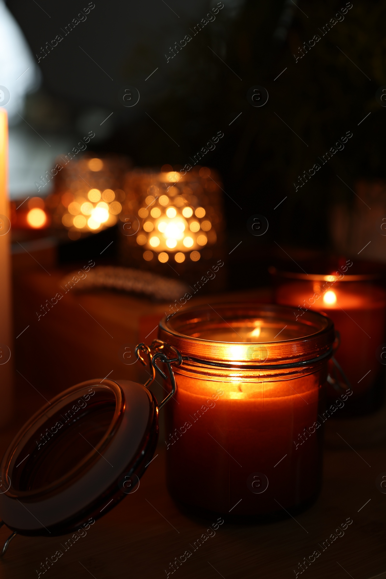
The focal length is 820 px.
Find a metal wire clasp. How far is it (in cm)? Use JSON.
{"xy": [162, 359], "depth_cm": 40.2}
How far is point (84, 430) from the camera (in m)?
0.408
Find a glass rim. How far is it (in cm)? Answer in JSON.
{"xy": [250, 349], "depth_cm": 38.9}
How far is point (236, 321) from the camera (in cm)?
45.3
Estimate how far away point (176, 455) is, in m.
0.413
